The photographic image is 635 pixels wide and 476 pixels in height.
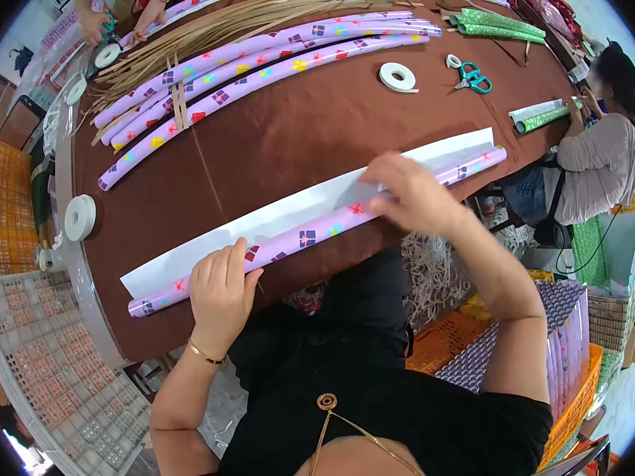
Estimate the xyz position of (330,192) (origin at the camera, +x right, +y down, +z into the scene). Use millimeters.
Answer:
(17, -61, 320)

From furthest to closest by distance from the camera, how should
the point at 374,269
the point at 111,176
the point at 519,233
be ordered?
the point at 519,233 > the point at 374,269 > the point at 111,176

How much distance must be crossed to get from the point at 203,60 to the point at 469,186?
486mm

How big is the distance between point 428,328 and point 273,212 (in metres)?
1.12

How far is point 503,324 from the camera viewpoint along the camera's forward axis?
0.843 feet

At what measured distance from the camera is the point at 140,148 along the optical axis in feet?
0.95

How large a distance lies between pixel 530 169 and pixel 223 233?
2.858 feet

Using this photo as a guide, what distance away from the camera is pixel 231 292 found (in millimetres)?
258

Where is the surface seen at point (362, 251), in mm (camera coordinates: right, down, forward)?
(63, 19, 337)

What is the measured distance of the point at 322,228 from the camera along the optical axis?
0.986ft

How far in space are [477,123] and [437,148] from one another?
0.16m

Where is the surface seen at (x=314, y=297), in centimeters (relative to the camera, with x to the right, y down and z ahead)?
(-0.7, 14.3, 57.4)

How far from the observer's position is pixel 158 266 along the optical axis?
295mm

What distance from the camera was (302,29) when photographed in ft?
0.94

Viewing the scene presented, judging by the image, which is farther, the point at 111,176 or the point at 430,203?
the point at 111,176

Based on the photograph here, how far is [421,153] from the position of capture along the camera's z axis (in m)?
0.33

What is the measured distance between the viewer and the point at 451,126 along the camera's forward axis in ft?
1.16

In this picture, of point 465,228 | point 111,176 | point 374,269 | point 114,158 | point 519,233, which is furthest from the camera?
point 519,233

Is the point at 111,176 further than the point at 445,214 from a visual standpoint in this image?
Yes

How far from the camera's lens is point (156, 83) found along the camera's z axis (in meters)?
0.27

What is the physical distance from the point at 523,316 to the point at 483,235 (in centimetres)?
13.5

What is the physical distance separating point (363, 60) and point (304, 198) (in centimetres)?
28.8

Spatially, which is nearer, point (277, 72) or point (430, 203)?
point (430, 203)
